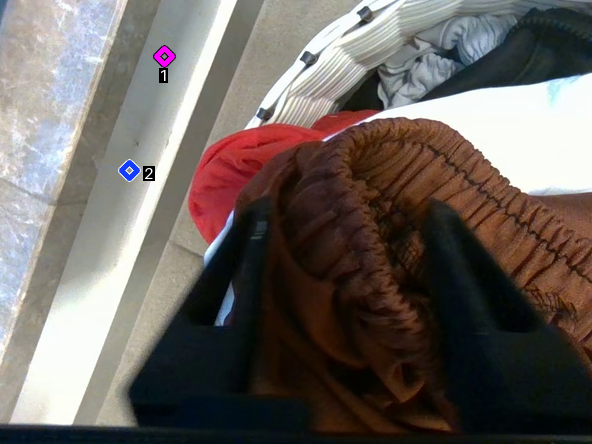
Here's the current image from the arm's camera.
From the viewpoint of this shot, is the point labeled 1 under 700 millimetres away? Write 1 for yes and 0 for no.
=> 1
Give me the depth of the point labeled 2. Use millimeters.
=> I'd estimate 420 millimetres.
